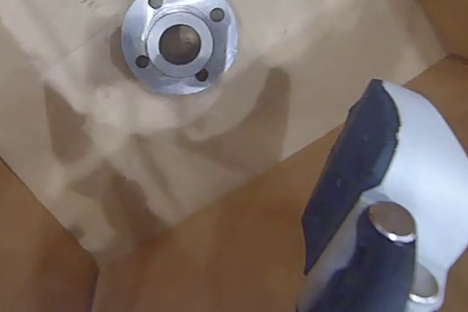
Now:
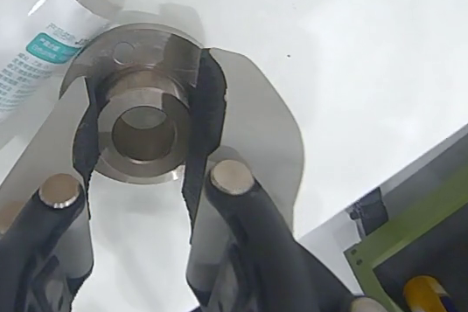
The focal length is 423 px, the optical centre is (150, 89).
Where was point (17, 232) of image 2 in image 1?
on the gripper
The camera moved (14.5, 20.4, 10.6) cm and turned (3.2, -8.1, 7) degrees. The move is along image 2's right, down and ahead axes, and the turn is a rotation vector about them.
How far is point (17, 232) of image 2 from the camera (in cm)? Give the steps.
Match in image 1: it moves with the camera, so can't triangulate
Depth by eye ≈ 7.8 cm
